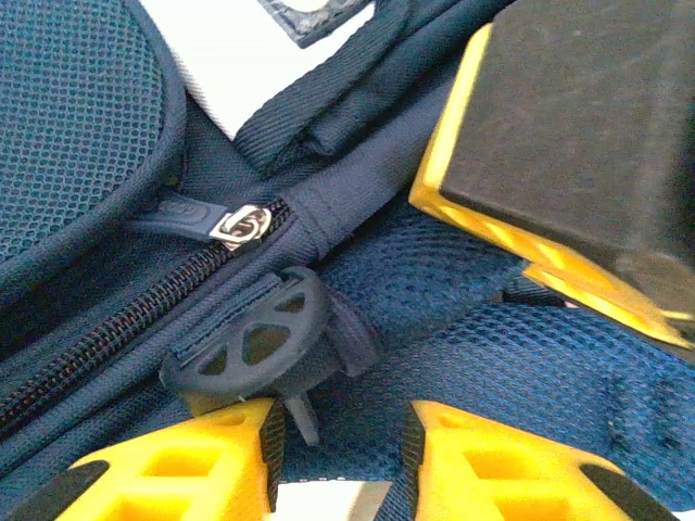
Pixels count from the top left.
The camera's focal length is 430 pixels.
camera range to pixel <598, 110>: 5 centimeters.
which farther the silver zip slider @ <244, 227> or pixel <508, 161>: The silver zip slider @ <244, 227>.
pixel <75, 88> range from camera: 10 centimeters.
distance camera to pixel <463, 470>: 6 centimeters.
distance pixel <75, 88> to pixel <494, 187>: 10 centimeters.
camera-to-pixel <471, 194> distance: 7 centimeters.
